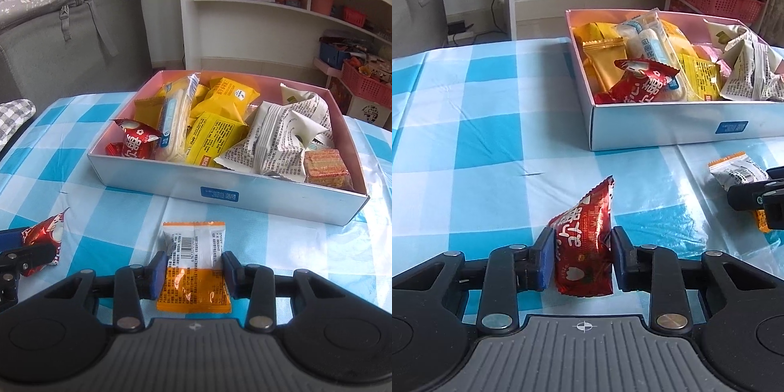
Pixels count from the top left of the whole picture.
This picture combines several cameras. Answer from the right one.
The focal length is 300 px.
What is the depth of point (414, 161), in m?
0.216
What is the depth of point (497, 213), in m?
0.195
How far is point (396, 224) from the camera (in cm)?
17.8
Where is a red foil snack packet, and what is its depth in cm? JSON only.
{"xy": [585, 229], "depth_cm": 14.0}
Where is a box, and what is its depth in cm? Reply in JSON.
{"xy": [705, 125], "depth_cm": 23.4}
